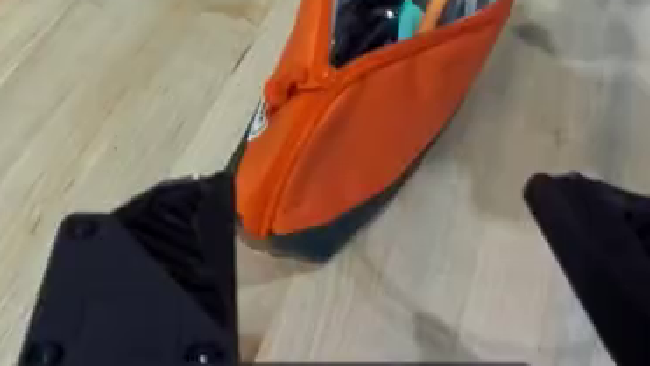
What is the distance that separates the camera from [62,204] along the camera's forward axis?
0.360 meters

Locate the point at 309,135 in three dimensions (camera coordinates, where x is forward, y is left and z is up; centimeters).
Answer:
(30.7, 0.8, 2.3)

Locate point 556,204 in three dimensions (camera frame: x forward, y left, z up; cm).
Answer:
(16.8, -5.6, -0.5)

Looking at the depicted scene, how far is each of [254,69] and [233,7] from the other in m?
0.062

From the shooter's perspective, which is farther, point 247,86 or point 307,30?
point 247,86

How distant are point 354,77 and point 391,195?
0.336 ft

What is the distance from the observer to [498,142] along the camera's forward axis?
0.419 metres

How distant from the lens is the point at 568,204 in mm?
162

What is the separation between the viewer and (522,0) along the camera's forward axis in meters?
0.492

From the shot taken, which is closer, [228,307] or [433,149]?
[228,307]

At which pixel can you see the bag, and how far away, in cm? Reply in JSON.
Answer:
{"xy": [367, 118], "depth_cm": 32.5}

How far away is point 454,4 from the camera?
417 mm

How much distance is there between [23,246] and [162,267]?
267mm

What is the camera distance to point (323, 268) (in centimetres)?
35.9

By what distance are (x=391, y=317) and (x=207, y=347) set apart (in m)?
0.255

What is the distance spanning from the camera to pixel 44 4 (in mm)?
442

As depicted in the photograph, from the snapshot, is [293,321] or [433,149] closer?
[293,321]

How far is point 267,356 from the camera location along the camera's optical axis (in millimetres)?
331
